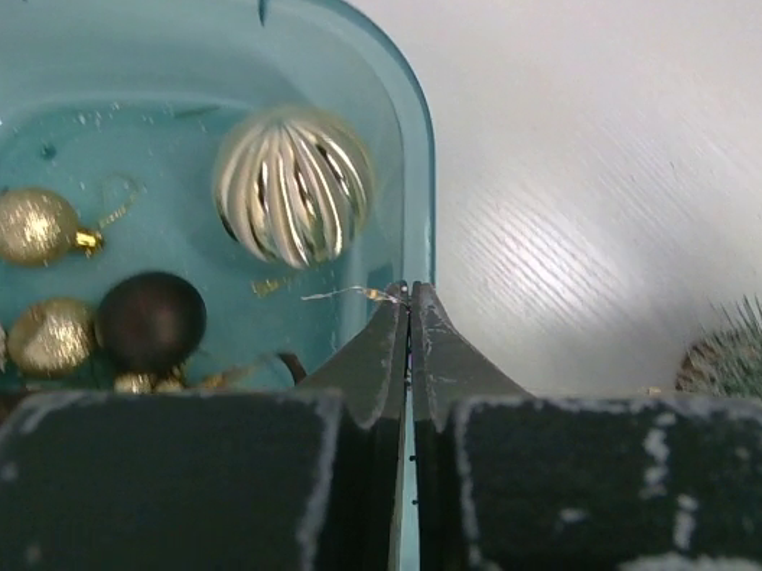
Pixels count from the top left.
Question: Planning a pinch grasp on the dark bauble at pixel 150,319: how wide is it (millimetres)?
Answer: 46 mm.

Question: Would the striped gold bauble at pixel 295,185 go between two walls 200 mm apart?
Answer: Yes.

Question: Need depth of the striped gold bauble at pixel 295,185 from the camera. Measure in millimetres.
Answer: 238 mm.

